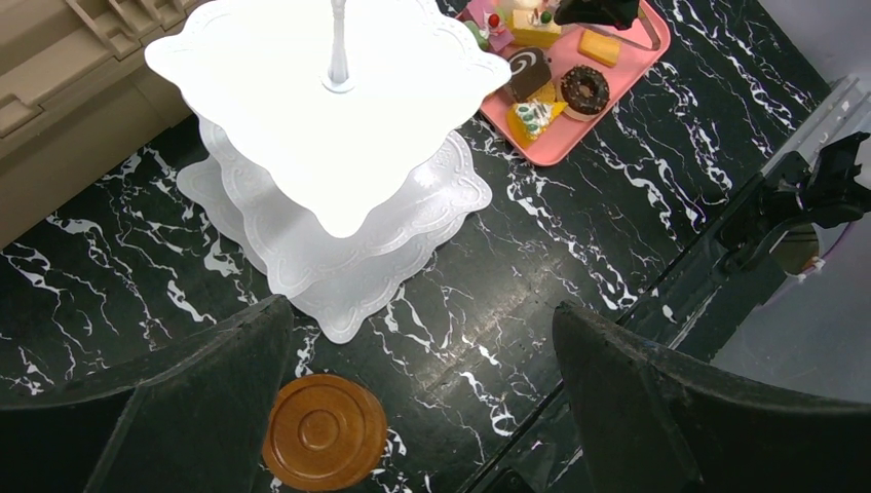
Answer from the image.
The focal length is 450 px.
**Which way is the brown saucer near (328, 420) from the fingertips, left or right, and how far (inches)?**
Left: 3.7 inches.

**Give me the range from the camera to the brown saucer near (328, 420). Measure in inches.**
17.1 inches.

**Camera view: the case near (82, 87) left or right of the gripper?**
Left.

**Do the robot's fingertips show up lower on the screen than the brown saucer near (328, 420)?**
No.

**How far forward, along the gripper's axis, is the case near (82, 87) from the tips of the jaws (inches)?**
7.9 inches.

